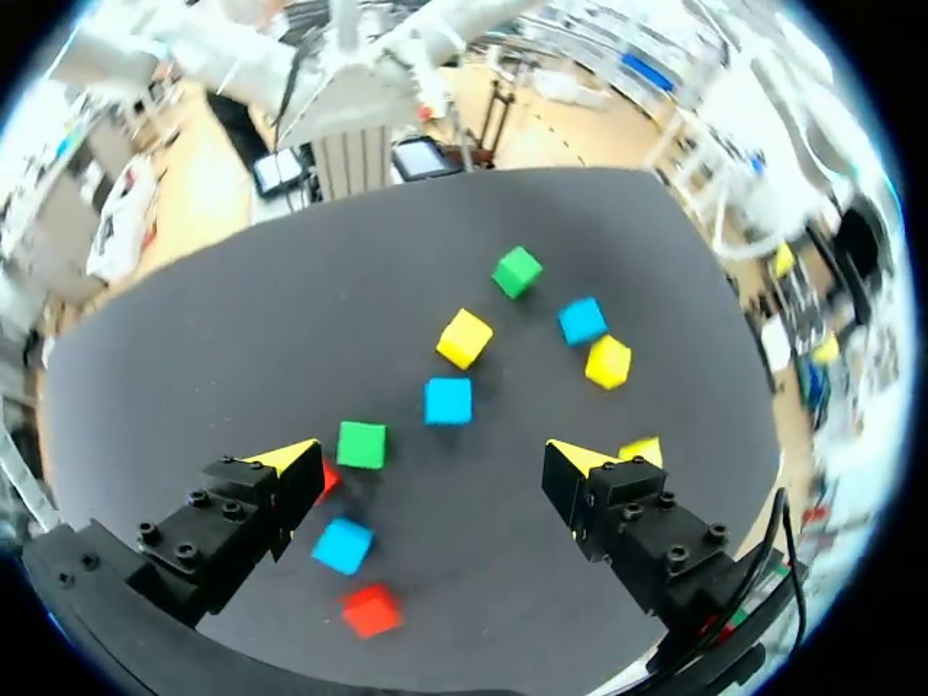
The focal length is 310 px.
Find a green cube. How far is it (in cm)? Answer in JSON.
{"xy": [516, 268], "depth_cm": 26.3}
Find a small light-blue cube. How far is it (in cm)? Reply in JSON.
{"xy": [582, 319], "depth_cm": 25.7}
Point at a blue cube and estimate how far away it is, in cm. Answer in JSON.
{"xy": [342, 544], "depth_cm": 16.5}
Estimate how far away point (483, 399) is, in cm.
24.8
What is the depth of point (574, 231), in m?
0.336
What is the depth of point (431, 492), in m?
0.215
